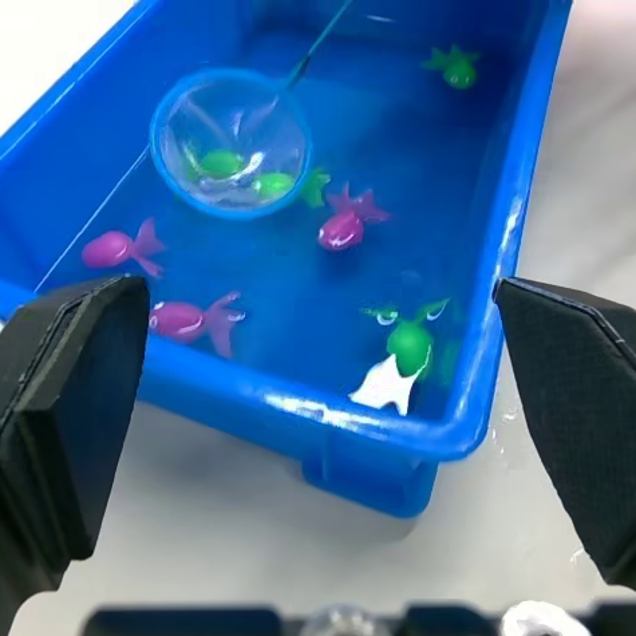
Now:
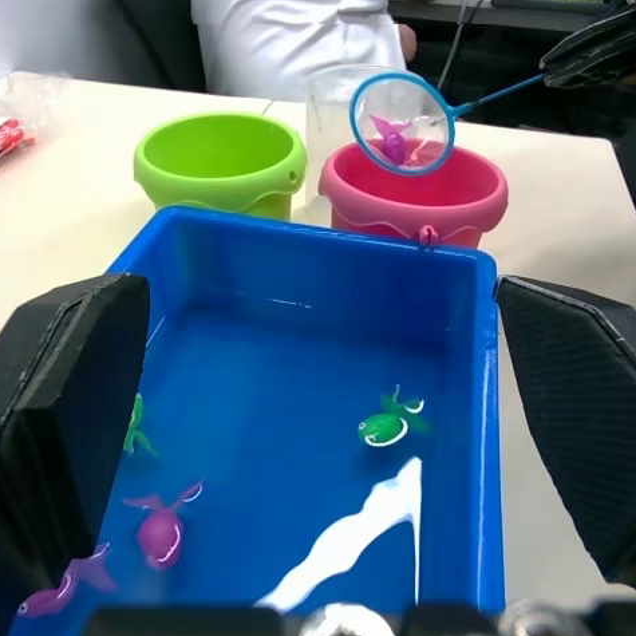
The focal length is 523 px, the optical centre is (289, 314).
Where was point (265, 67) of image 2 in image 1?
out of view
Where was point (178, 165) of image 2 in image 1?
out of view
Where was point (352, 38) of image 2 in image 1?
out of view
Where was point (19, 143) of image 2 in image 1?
out of view
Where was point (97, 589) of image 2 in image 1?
hidden
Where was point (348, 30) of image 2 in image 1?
out of view
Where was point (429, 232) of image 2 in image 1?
out of view
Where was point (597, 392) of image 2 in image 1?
on the gripper
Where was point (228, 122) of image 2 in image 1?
out of view
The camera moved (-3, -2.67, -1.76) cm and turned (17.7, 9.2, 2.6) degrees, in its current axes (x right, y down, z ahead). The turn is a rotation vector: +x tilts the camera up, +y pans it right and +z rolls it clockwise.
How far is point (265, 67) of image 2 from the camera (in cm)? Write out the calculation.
Match in image 1: out of view, so can't triangulate
Estimated depth ≈ 83.1 cm
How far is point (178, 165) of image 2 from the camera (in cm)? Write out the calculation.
Match in image 1: out of view, so can't triangulate
Estimated depth ≈ 36.9 cm
